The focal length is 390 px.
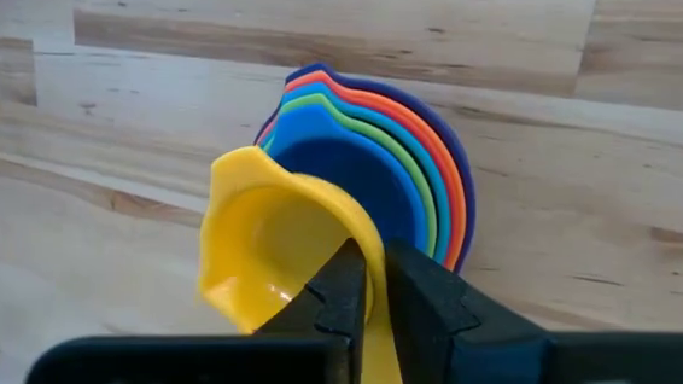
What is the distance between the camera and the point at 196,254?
0.786 feet

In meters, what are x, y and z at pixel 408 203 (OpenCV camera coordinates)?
(0.020, 0.003, 0.116)

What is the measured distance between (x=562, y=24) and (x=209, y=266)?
0.155 metres

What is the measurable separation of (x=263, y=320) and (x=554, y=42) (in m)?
0.148

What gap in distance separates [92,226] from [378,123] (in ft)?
0.798

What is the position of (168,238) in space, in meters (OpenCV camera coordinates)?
(-0.109, 0.029, 0.245)

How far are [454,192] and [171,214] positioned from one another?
0.185 metres

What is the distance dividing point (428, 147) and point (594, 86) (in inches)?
3.29

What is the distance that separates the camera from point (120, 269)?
268mm

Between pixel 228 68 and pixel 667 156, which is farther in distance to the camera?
pixel 228 68

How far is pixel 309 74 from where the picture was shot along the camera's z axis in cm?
12.7

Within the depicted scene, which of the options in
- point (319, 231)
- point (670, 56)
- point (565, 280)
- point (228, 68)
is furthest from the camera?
point (228, 68)

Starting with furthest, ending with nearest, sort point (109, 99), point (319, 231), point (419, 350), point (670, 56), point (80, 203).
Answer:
point (80, 203), point (109, 99), point (670, 56), point (319, 231), point (419, 350)

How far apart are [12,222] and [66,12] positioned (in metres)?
0.173

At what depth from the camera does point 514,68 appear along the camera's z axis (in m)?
0.158

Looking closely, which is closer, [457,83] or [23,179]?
[457,83]

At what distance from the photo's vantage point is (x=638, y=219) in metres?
0.153

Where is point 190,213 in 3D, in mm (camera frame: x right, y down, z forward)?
(-91, 13, 235)

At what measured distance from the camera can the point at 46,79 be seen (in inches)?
10.17

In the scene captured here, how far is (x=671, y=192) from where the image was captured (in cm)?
14.8

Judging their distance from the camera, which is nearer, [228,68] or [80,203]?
[228,68]

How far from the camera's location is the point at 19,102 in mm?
272

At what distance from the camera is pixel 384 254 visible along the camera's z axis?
0.338 ft
